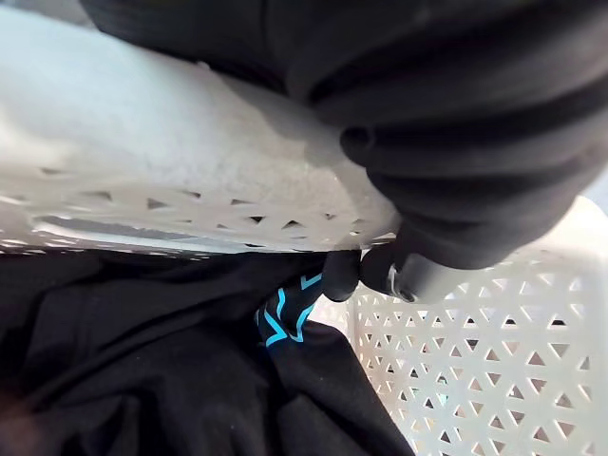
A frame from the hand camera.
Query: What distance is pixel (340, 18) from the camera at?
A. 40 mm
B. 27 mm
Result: A
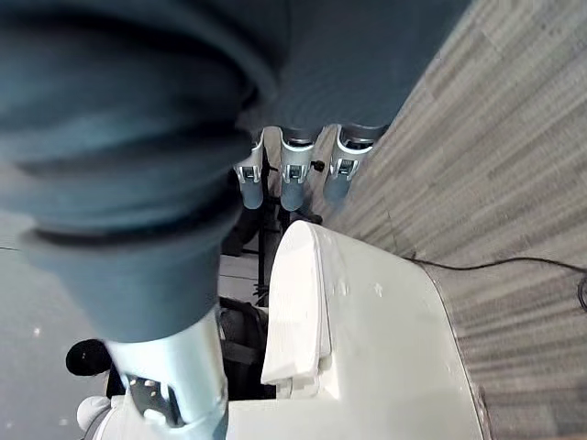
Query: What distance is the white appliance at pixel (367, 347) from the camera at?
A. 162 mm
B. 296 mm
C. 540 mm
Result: C
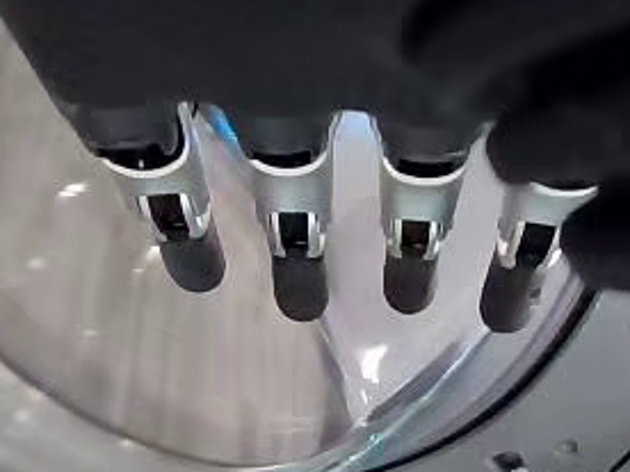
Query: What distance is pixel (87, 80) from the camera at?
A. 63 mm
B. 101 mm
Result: B
